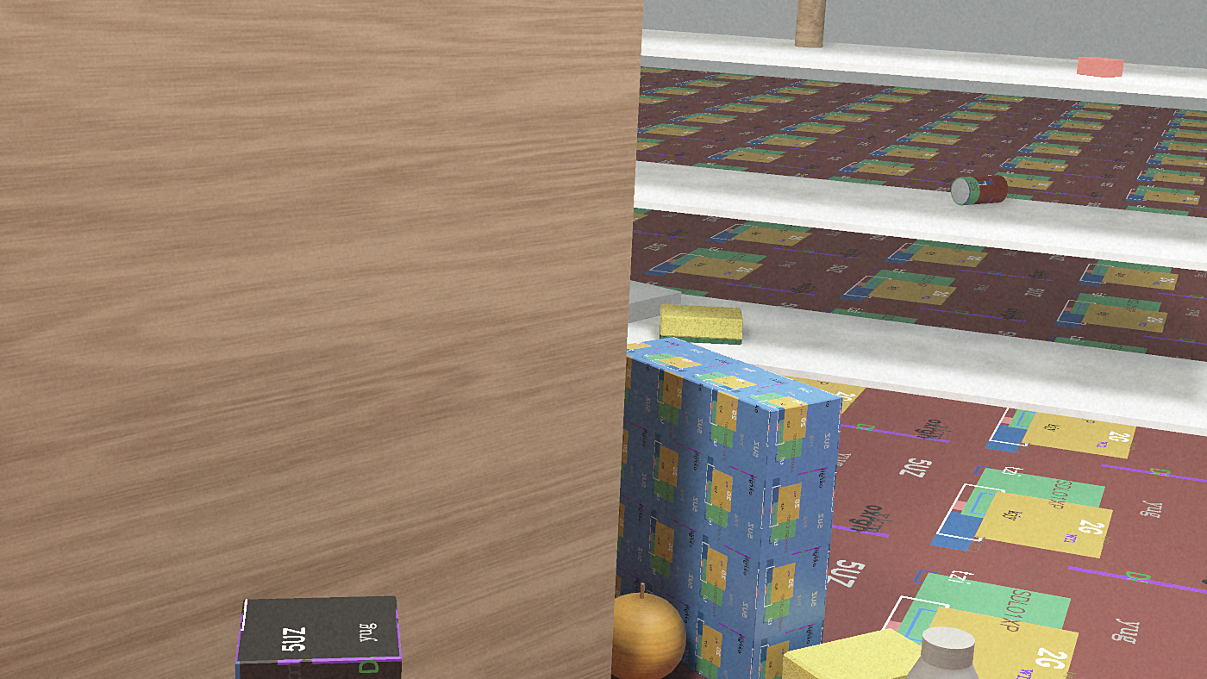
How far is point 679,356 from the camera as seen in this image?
113.0cm

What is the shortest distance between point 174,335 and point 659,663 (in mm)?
449

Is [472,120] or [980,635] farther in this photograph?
[980,635]

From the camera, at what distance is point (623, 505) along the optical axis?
114.9 cm

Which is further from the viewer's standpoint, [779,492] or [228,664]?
[779,492]

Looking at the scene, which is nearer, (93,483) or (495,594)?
(93,483)

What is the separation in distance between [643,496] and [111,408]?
476 mm

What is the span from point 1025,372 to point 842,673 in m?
0.914

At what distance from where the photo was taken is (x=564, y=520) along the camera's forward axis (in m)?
0.966

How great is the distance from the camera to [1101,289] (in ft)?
7.753

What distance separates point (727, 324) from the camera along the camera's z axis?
1.923 m

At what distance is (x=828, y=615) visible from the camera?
120.7cm

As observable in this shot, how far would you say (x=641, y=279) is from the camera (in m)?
2.291

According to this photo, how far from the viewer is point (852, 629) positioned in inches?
46.65

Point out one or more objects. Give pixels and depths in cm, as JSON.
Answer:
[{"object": "box", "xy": [727, 503], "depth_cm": 105.8}]

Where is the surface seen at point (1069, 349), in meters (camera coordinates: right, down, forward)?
(0.564, 0.012, 1.978)

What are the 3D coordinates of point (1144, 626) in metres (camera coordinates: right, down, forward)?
(0.401, 0.213, 1.212)

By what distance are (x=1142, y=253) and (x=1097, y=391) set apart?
0.189 meters
